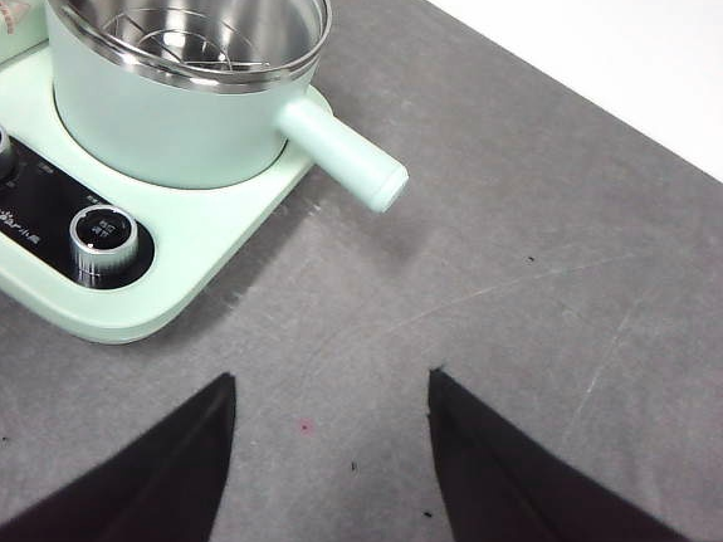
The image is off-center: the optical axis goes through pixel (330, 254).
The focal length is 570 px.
Tell me where the lid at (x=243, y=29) is, measured from the fingertips: x, y, z in cm, camera axes x forward, y right, z down.
=> (25.4, -5.9, -17.9)
